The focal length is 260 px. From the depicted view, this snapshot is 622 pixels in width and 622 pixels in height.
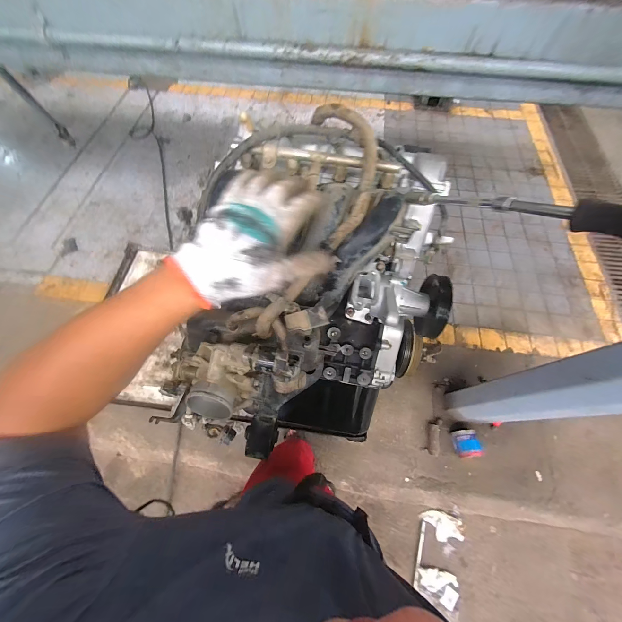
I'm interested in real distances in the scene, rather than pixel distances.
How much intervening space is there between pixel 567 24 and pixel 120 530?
998 mm

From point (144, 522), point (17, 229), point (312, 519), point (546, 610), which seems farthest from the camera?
point (17, 229)

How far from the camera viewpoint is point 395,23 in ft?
1.670

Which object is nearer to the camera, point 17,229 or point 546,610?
point 546,610

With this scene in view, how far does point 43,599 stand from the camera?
0.171 meters

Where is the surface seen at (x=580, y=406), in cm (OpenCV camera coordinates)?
(81.9, 29.0, 80.2)

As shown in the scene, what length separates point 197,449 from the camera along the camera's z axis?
1.394 meters

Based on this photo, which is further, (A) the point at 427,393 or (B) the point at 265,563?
(A) the point at 427,393

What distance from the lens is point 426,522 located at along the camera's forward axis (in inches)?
49.60

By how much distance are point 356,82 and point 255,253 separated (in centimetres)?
58.6

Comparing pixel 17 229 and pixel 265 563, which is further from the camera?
pixel 17 229

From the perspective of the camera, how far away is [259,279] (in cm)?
27.4

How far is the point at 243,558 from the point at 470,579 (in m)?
1.555

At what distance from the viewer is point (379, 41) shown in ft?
1.750

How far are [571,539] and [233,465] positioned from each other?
1634 millimetres

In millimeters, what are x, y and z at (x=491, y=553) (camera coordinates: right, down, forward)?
(835, 1122, 1220)

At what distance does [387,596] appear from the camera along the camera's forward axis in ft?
0.902

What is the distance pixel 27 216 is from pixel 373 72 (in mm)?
2586

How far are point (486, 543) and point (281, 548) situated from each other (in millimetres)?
1509

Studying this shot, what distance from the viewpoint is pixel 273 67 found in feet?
1.904

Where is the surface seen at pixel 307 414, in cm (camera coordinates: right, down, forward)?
(-0.8, 24.0, 61.1)

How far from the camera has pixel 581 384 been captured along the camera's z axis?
2.580 ft

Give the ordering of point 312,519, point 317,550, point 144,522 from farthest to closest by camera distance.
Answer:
1. point 312,519
2. point 317,550
3. point 144,522
